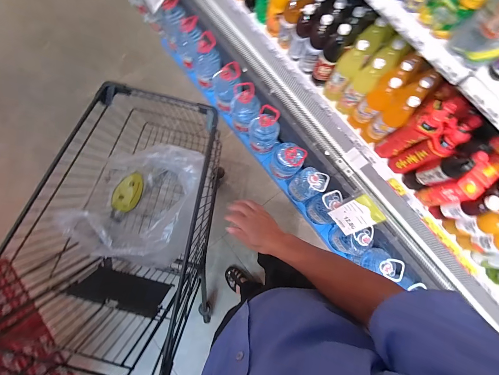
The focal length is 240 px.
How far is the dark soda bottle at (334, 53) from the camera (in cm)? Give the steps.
Endpoints: (348, 23), (314, 82)
Real span ≈ 28.2 cm
Span in the image = √((348 − 314)² + (82 − 23)²) = 68 px
Distance from the camera = focal length × real span / span in the image = 240 × 28.2 / 68 = 99.5 cm
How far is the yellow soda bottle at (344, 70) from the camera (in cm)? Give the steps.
Endpoints: (368, 40), (324, 96)
Real span ≈ 28.8 cm
Span in the image = √((368 − 324)² + (96 − 40)²) = 71 px
Distance from the camera = focal length × real span / span in the image = 240 × 28.8 / 71 = 97.4 cm
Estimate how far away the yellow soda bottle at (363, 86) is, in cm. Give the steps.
Endpoints: (384, 59), (338, 110)
Real span ≈ 28.1 cm
Span in the image = √((384 − 338)² + (110 − 59)²) = 69 px
Distance from the camera = focal length × real span / span in the image = 240 × 28.1 / 69 = 97.7 cm
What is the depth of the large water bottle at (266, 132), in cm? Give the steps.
Endpoints: (269, 104), (258, 153)
Real span ≈ 26.1 cm
Span in the image = √((269 − 258)² + (153 − 104)²) = 50 px
Distance from the camera = focal length × real span / span in the image = 240 × 26.1 / 50 = 125.3 cm
